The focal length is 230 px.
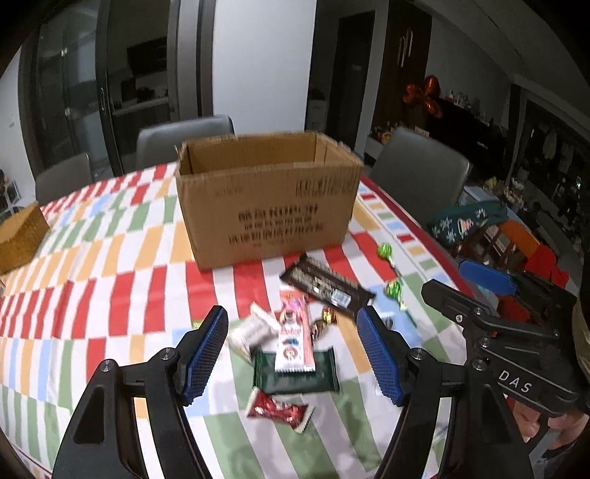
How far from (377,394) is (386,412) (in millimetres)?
27

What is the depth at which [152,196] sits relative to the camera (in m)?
0.46

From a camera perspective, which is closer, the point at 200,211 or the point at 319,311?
the point at 200,211

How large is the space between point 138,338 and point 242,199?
22.3cm

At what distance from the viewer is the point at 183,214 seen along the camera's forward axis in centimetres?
24.0

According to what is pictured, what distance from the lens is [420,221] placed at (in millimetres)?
740

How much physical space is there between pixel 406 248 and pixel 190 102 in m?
1.52

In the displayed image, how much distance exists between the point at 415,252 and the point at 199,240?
36.5 centimetres

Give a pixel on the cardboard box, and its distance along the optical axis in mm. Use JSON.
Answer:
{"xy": [266, 206], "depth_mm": 269}

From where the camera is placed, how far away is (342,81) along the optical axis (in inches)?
100.12

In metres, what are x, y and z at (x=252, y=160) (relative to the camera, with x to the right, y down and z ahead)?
(-0.068, -0.154, 0.362)

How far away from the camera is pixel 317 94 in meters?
3.00

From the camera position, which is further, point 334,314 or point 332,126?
point 332,126

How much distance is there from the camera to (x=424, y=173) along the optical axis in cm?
69.6

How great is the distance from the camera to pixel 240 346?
0.22 m

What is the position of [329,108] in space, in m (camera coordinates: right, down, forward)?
(0.598, -2.258, 3.044)

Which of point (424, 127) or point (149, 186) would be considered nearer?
point (149, 186)

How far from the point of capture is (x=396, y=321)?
0.911ft
